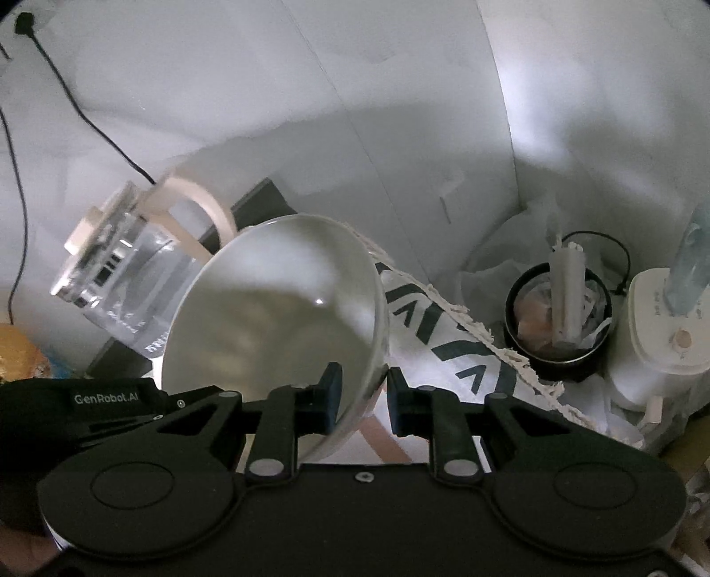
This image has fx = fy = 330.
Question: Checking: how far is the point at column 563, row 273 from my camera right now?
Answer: It's roughly 562 mm from the lens.

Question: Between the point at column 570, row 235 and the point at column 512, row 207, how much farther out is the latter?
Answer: The point at column 512, row 207 sits 167 mm further back.

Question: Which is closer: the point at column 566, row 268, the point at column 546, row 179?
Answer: Going with the point at column 566, row 268.

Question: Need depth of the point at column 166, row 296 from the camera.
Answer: That's 283 mm.

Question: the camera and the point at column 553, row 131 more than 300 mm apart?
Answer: Yes

